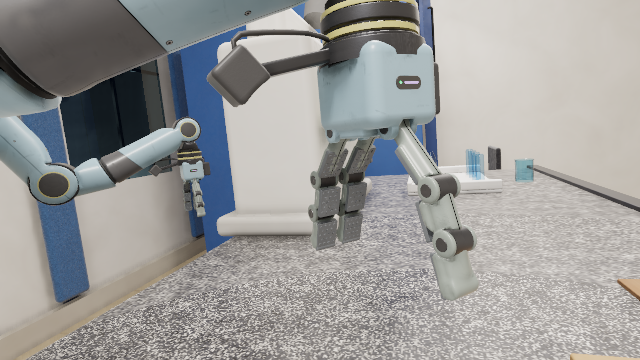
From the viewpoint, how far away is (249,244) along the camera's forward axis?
3.059 ft

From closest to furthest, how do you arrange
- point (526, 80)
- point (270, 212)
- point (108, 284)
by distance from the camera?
point (270, 212) → point (108, 284) → point (526, 80)

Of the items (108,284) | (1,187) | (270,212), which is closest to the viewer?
(270,212)

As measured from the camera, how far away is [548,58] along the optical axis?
2769 mm

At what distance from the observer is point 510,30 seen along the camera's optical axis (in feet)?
9.224

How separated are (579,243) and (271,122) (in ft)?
2.512

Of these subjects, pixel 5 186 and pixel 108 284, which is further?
pixel 108 284

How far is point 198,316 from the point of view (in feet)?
1.847

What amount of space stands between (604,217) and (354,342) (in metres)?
0.812

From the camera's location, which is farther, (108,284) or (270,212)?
(108,284)

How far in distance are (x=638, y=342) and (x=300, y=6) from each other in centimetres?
247.7

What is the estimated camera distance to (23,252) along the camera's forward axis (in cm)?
207.2

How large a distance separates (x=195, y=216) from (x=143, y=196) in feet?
1.977

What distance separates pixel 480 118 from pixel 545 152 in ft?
1.877

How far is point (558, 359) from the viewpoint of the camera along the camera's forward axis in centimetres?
39.1

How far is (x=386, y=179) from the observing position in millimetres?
1919

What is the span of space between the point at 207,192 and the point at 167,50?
274.2cm

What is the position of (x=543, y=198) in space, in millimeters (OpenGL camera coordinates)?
(730, -60, -1158)

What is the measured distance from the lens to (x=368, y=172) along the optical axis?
96.38 inches

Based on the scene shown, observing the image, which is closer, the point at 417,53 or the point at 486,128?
the point at 417,53

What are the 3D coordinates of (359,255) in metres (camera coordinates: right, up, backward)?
(0.087, -0.165, -0.776)

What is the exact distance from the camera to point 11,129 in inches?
29.74

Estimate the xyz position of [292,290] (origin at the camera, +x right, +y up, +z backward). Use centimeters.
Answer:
(-4.9, -19.6, -62.8)
